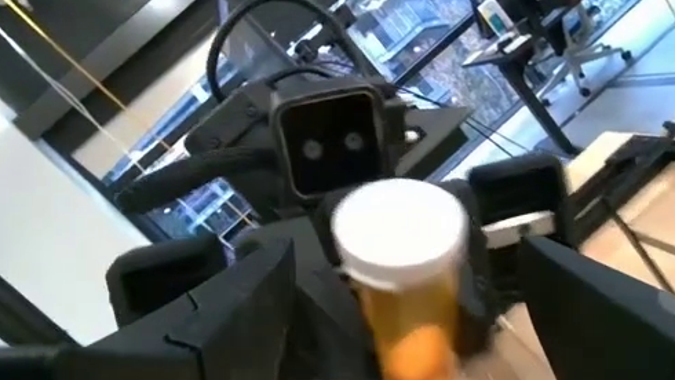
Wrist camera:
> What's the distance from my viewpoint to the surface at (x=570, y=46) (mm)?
2831 mm
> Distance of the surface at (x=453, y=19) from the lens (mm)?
3392 mm
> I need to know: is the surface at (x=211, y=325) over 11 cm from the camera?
no
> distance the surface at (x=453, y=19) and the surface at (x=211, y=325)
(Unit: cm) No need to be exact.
371 cm
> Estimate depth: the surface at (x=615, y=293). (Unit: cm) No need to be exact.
7 cm
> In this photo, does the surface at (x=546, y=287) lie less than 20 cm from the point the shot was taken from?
yes
